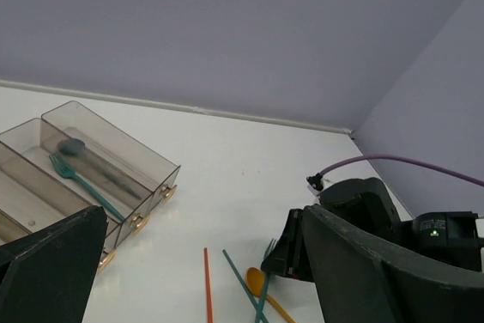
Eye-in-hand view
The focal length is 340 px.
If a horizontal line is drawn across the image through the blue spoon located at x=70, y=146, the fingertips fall below it.
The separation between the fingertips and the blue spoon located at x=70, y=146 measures 44.4 centimeters.
